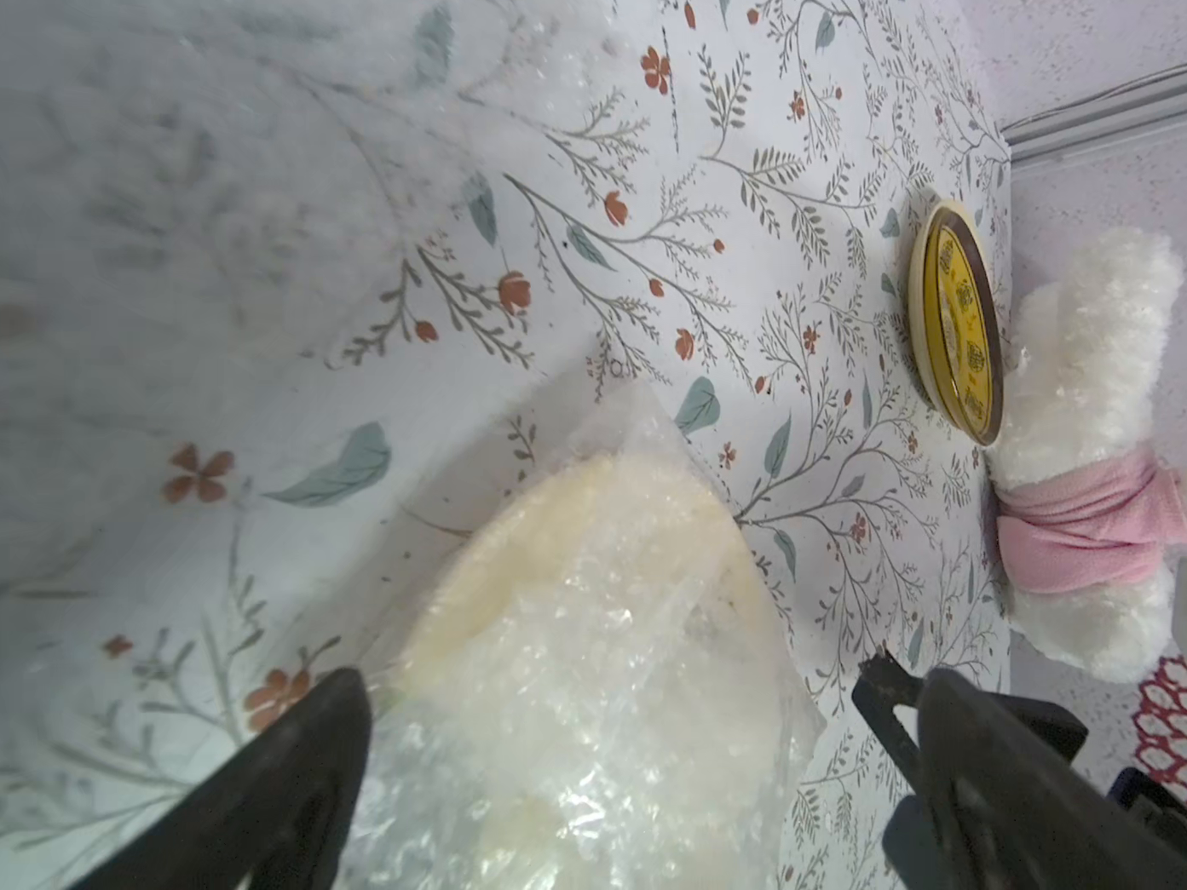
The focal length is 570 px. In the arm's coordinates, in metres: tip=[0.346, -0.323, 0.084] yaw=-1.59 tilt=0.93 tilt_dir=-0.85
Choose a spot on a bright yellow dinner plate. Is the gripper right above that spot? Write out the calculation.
Bright yellow dinner plate: pixel (961, 321)
Going straight down, the gripper lands at: (445, 605)
Error right in the picture ≈ 0.378 m
Error up in the picture ≈ 0.117 m
Picture right, in the arm's axes = (cos(yaw), sin(yaw)) = (cos(-1.59), sin(-1.59)) = (-0.019, -1.000)
Picture up, in the arm's axes = (-sin(yaw), cos(yaw)) = (1.000, -0.019)
Move = error right × picture right + error up × picture up = 0.378 × (-0.019, -1.000) + 0.117 × (1.000, -0.019) = (0.110, -0.380) m
New position = tip + move = (0.346, -0.323) + (0.110, -0.380) = (0.456, -0.703) m
Distance to move = √(0.110² + (-0.380)²) = 0.396 m
Lined up (within 0.02 m)? 0.396 ≥ 0.02, so no
